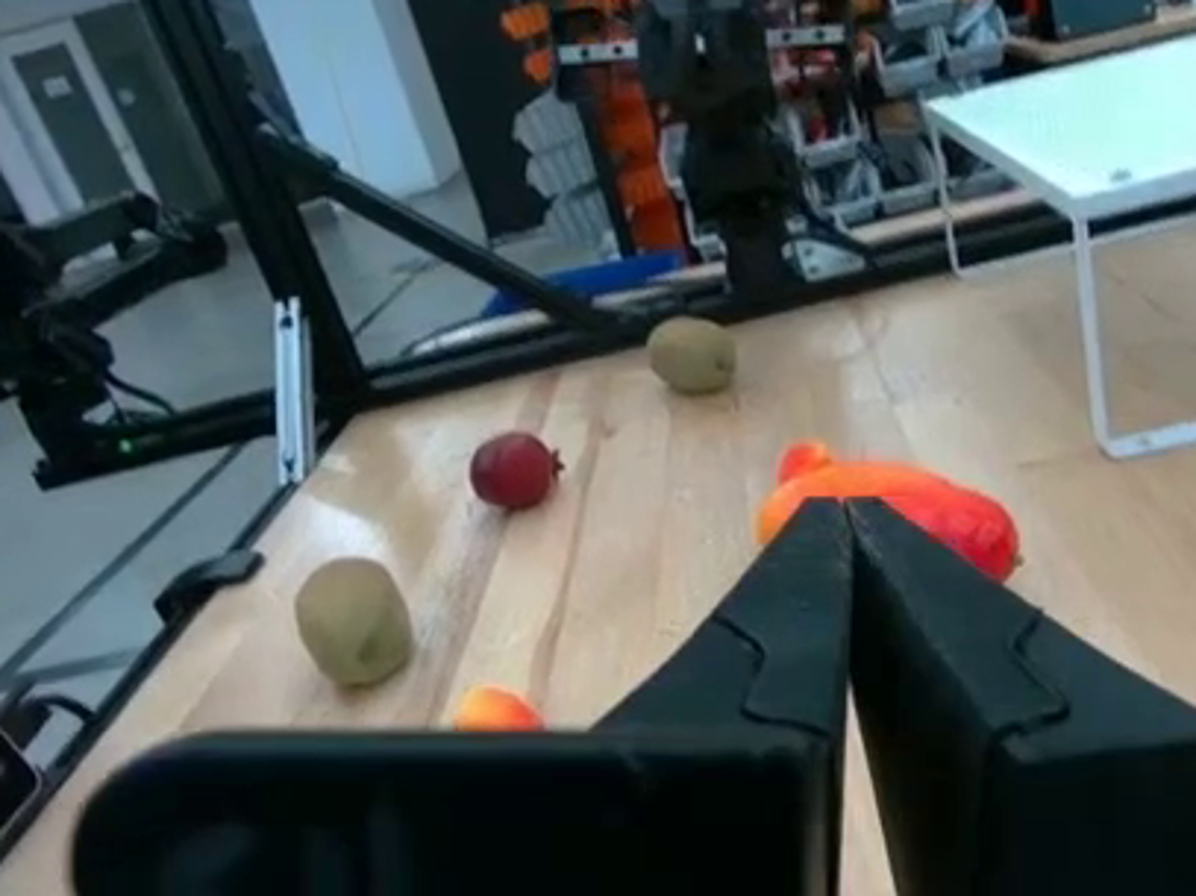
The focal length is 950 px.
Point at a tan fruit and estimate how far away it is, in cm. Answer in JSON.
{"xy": [351, 606], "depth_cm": 43.4}
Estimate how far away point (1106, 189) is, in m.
0.413
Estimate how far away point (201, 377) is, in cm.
354.0
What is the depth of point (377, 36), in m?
4.865
